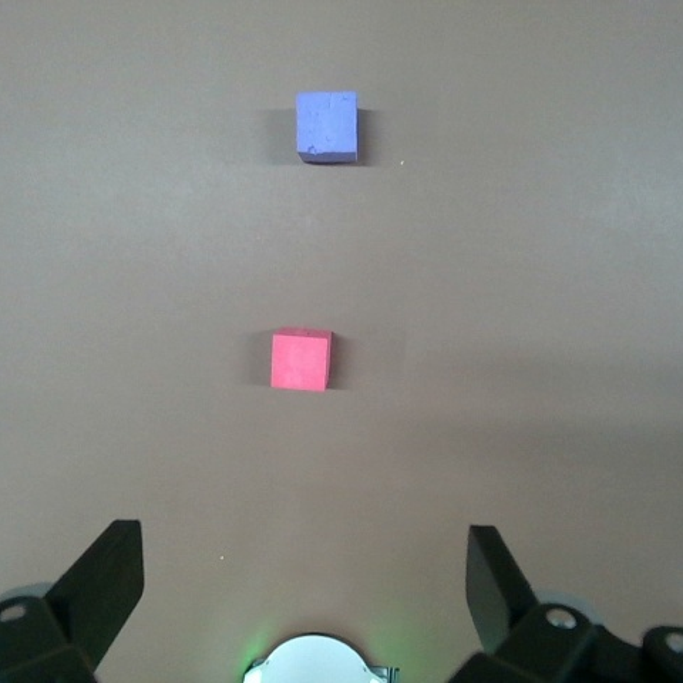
Operator: Sideways distance, fingertips to the pinkish-red cube?
Options: 3 cm to the right | 3 cm to the left
Robot: 3 cm to the left
Operator: Checking: how far is the pinkish-red cube from my camera right now?
Options: 60 cm | 19 cm | 41 cm | 27 cm
Robot: 60 cm
Operator: Would you say the end effector should go up or down, in its camera view, to point directly at the pinkish-red cube?
Options: down | up
Robot: up
